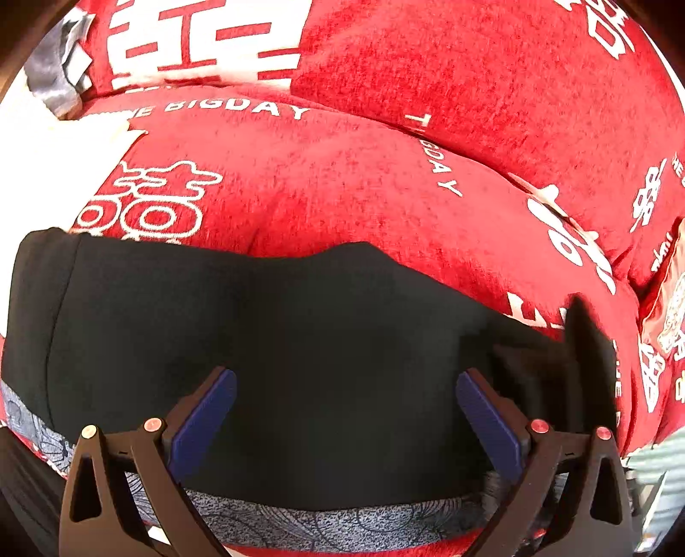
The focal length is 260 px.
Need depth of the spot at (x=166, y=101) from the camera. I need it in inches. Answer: It's roughly 9.2 in from the lens.
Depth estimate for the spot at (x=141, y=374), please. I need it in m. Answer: The depth is 0.117 m.
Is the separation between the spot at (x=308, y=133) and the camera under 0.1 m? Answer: No.
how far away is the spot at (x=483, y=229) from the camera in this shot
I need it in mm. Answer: 267 mm.
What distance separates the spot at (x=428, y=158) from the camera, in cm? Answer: Maybe 31.4 cm.
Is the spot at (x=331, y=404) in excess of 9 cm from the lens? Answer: Yes.
